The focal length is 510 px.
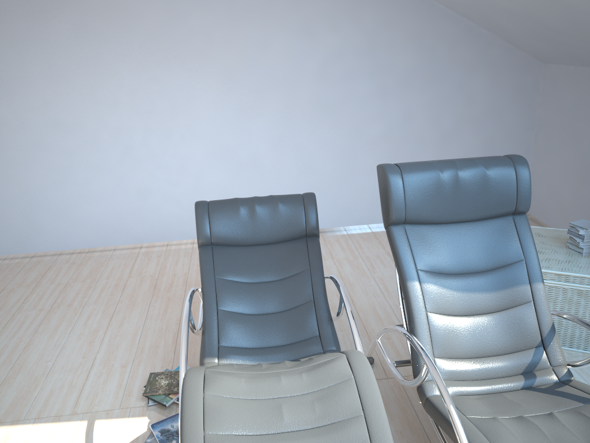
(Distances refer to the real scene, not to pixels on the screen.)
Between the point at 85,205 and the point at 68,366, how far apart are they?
76.1 inches

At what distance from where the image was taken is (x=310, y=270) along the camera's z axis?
2.87m

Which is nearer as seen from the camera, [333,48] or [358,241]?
[333,48]

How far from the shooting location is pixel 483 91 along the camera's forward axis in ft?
15.7

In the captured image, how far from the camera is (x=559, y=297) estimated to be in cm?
302

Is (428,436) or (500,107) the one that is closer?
(428,436)

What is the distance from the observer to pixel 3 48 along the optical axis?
4.18 m

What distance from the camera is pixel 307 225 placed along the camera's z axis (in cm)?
302

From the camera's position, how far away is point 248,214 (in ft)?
9.94

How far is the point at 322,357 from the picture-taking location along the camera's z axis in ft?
6.73

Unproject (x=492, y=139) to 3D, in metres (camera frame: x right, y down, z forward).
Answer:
(1.92, -0.80, 4.95)

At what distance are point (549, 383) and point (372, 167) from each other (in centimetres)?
295

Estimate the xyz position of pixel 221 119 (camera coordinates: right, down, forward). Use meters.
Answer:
(-0.66, -0.91, 4.58)

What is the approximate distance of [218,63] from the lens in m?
4.41

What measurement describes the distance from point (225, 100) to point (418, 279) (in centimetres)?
280

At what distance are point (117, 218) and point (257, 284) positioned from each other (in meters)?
2.44

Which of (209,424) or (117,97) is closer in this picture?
(209,424)

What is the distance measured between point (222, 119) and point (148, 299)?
1.71 metres

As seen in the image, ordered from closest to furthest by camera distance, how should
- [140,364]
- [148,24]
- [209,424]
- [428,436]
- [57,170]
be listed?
[209,424] → [428,436] → [140,364] → [148,24] → [57,170]

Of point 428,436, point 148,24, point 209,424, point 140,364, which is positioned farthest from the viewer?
point 148,24

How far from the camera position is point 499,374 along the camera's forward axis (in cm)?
230

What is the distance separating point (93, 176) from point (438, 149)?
323cm

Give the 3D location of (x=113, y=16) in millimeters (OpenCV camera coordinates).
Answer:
(-1492, -1681, 4194)
